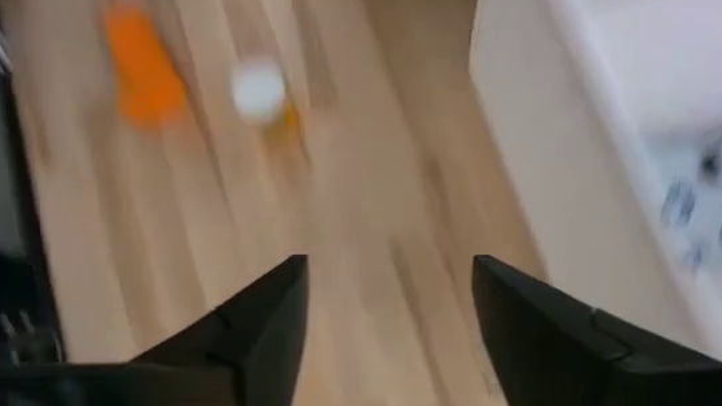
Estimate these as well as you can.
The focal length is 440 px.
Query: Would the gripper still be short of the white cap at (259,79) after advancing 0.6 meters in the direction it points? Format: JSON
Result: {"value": false}
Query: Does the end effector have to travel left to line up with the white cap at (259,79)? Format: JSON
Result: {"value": true}
